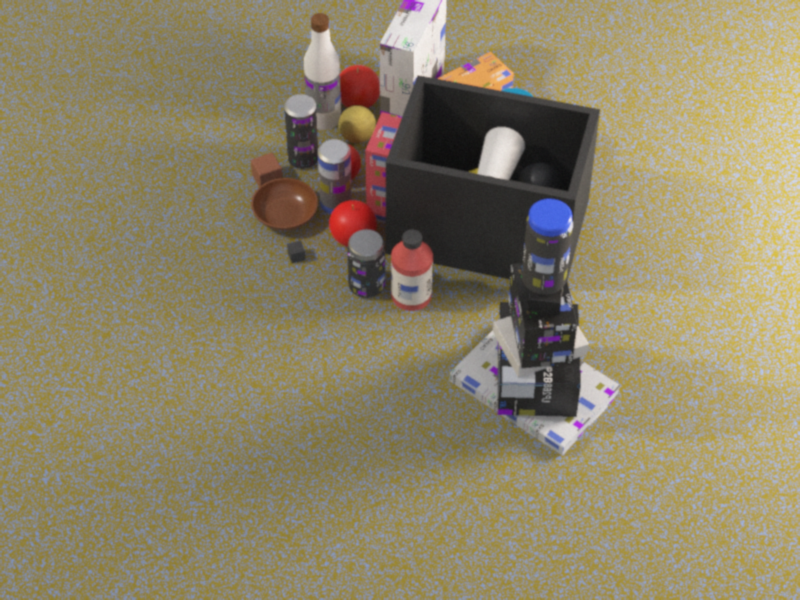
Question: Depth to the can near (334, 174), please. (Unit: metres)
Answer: 2.9 meters.

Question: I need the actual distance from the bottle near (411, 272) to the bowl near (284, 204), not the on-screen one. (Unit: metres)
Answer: 0.3 meters.

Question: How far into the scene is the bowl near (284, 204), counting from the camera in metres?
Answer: 3.0 meters.

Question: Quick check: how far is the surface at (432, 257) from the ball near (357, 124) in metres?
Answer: 0.3 meters.

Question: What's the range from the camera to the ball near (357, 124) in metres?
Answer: 3.1 meters.

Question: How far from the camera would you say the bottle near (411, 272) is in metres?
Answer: 2.8 meters.

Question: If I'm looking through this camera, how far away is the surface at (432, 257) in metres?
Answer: 2.9 meters.

